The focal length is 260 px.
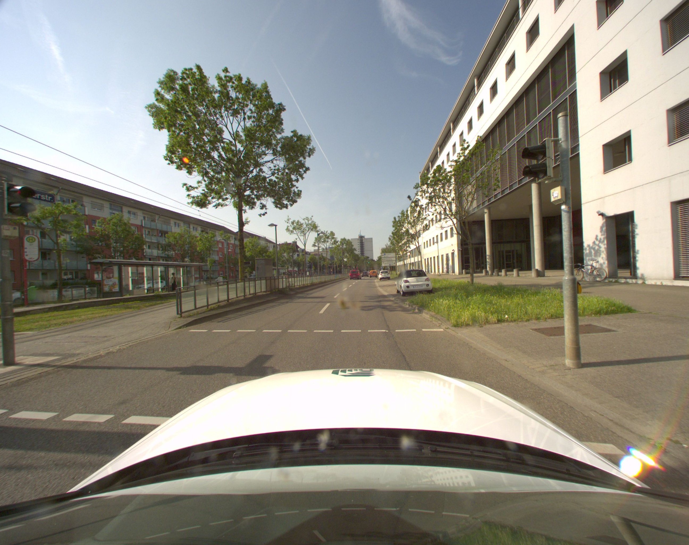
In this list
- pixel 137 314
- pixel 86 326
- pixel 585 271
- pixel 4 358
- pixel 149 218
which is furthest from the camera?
pixel 149 218

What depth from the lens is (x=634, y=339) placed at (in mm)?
4518

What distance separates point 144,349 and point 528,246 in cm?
4035

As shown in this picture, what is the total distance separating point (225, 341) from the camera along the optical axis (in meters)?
5.91

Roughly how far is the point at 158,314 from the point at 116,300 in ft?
32.0

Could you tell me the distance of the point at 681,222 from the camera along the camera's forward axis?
9720 millimetres

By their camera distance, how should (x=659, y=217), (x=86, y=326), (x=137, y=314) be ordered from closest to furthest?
(x=86, y=326) → (x=137, y=314) → (x=659, y=217)

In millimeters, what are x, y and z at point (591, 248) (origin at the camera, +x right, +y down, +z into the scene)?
(12611, -1175, 13424)

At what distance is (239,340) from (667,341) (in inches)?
316

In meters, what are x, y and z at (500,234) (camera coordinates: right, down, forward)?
(20.23, -4.85, 34.47)

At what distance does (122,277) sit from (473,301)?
2190 centimetres

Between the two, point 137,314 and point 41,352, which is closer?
point 41,352

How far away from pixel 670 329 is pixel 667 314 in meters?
1.36

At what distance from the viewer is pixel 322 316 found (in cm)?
889

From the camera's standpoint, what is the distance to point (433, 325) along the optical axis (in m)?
6.92

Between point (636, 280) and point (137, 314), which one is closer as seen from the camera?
point (137, 314)

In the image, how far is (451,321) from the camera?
671 centimetres

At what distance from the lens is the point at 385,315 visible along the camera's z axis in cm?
882

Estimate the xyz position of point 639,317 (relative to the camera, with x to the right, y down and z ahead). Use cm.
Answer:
(638, 102, 567)

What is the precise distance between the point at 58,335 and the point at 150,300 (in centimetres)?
1138

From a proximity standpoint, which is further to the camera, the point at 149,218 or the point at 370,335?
the point at 149,218

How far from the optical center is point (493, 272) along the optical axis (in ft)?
88.4

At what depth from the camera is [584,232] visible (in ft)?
45.1
